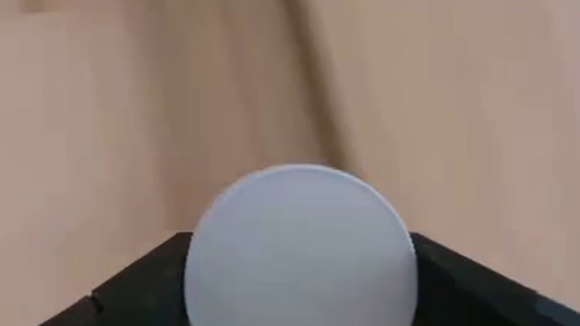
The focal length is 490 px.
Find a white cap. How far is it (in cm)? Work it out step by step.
Position in the image: (299, 278)
Edges: (185, 284), (415, 284)
Apparent size = 415 - 185 = 230 px
Actual size ≈ 4.4 cm
Depth = focal length × actual size / apparent size = 490 × 4.4 / 230 = 9.4 cm
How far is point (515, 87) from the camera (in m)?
0.231
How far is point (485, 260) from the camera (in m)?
0.219
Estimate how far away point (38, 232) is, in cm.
21.6
